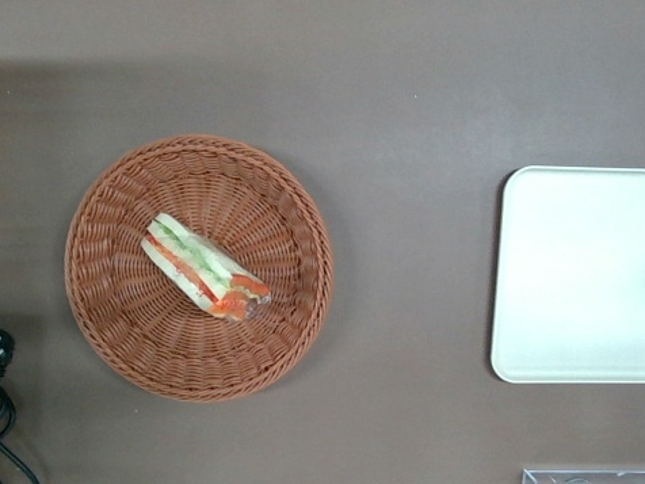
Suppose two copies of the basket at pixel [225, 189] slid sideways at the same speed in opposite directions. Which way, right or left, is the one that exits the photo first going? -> Left
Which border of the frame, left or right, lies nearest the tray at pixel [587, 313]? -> Right
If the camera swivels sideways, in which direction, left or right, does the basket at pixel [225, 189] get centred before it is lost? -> Left
